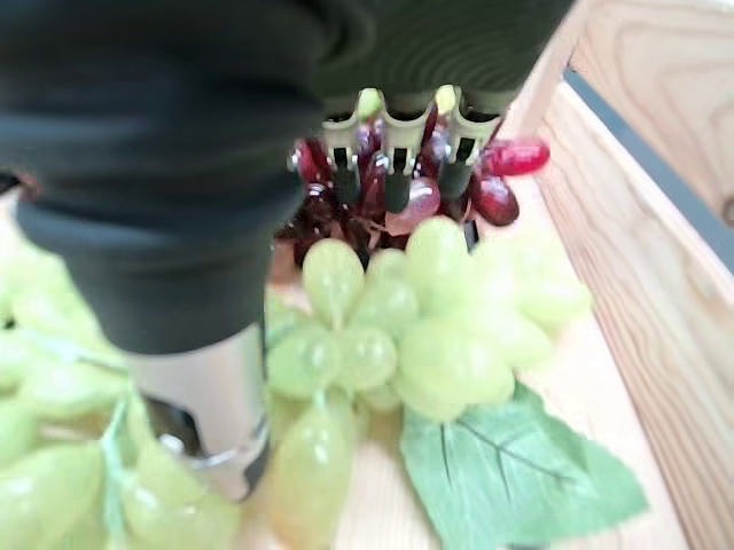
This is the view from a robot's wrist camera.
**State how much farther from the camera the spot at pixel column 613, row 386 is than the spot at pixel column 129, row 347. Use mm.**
143 mm

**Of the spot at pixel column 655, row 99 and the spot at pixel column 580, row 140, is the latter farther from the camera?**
yes

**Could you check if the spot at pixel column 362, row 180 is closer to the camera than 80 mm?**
no

